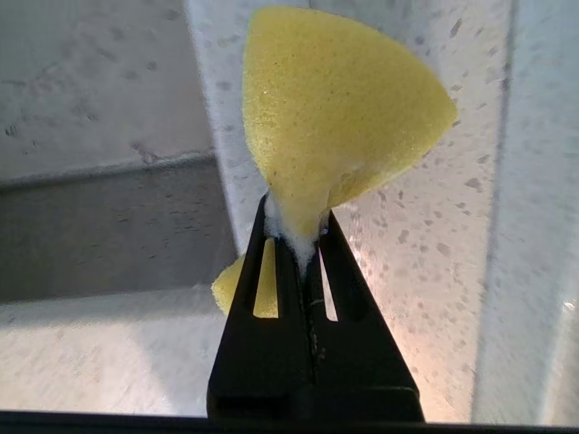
Operator: Estimate, in the real 3D scene, the distance from point column 430, row 162 to point column 126, row 79.
1: 10 inches
2: 6 inches
3: 2 inches
4: 4 inches
Robot: 1
Operator: Which one is closer up, point column 126, row 79 or point column 65, row 392?
1: point column 126, row 79
2: point column 65, row 392
Robot: 2
Operator: Between point column 123, row 92 and point column 476, row 120, which is at greater depth?
1: point column 476, row 120
2: point column 123, row 92
Robot: 2
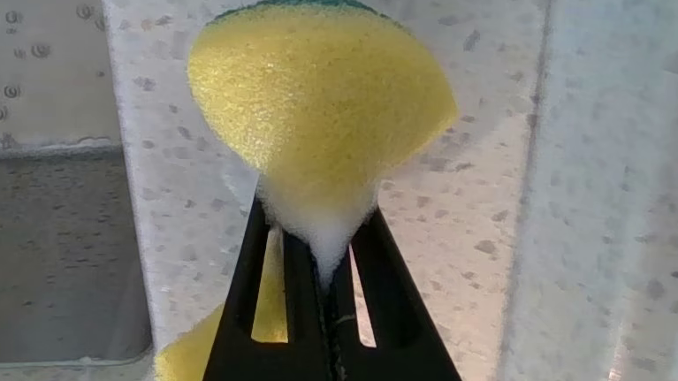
Operator: Estimate, in the real 3D scene, the distance from point column 62, row 270 to point column 28, row 60.
1: 13 inches
2: 58 inches
3: 27 inches
4: 6 inches
Robot: 4
Operator: Which one is closer up, point column 542, row 64 or point column 93, row 111?
1: point column 542, row 64
2: point column 93, row 111
Robot: 1
Operator: Between point column 62, row 270 and point column 153, row 316, which is at greater depth?
1: point column 62, row 270
2: point column 153, row 316
Robot: 1
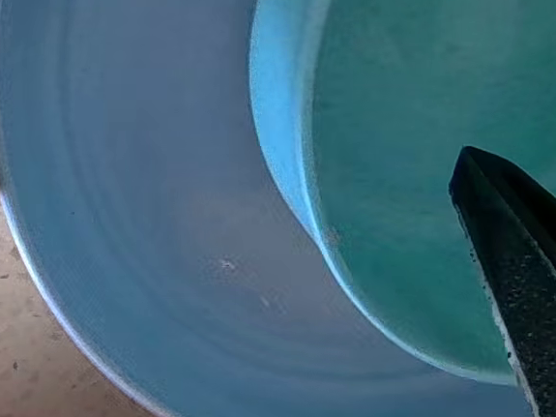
Operator: Estimate, in the real 3D scene, the distance from the blue plate near column 120, row 208 to the teal bowl near column 514, row 62.
1: 4 inches
2: 2 inches
Robot: 1
Operator: Which one is closer up, the blue plate near column 120, row 208 or the teal bowl near column 514, row 62?
1: the teal bowl
2: the blue plate
Robot: 2
Operator: Between point column 508, row 414 and point column 212, row 53, which is at greater depth?
1: point column 508, row 414
2: point column 212, row 53
Robot: 1
